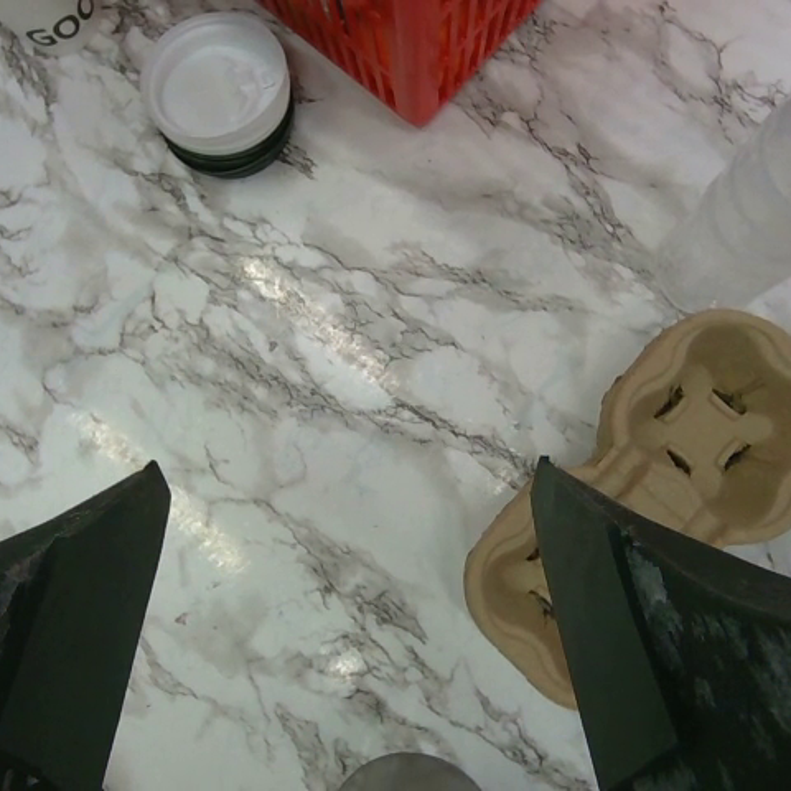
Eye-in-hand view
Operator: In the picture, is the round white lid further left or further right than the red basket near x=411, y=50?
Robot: left
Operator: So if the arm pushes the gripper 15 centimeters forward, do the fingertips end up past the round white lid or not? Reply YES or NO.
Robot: NO
